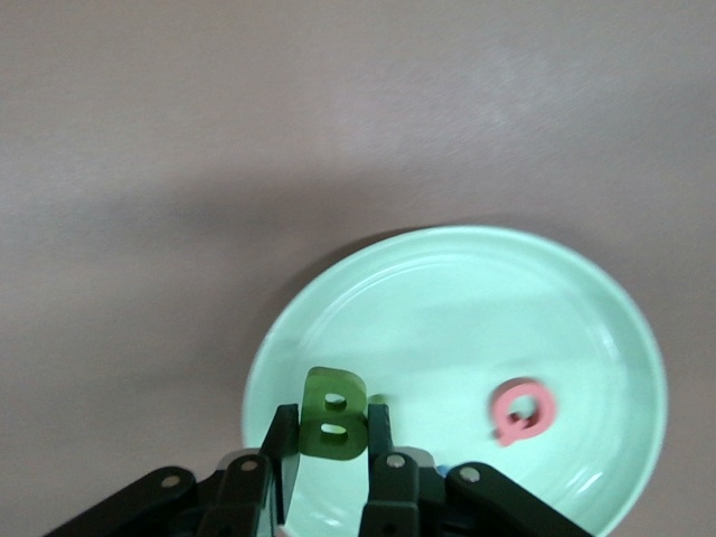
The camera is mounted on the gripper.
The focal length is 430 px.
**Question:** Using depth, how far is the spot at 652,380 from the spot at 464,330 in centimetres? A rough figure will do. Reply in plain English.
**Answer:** distance from the spot at 652,380 to the spot at 464,330 is roughly 9 cm

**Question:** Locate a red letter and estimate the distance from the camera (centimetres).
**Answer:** 520,410, 22 cm

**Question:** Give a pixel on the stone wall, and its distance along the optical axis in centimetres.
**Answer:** I don't see the stone wall anywhere in the frame.

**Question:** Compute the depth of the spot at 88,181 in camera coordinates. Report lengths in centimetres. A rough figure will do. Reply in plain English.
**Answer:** The spot at 88,181 appears at a camera distance of 21 cm.

